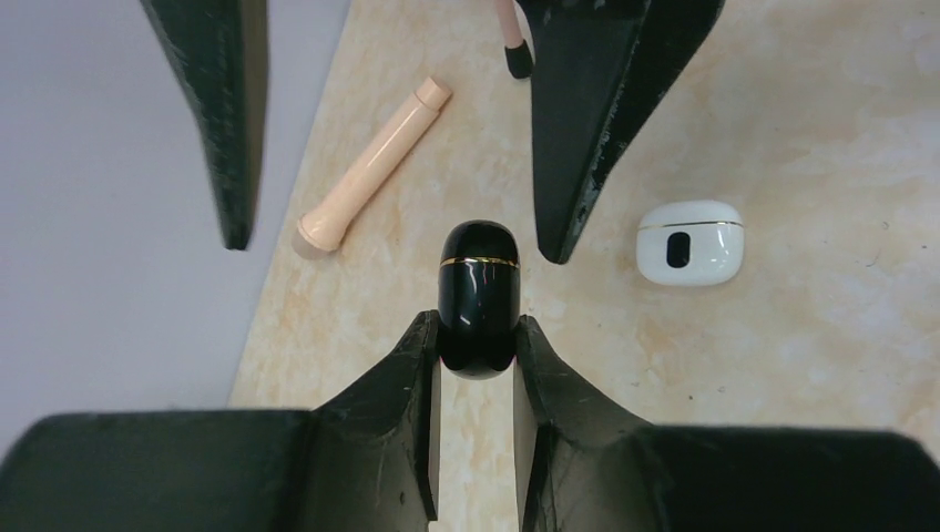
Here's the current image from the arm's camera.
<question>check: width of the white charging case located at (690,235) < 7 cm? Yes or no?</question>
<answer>Yes.</answer>
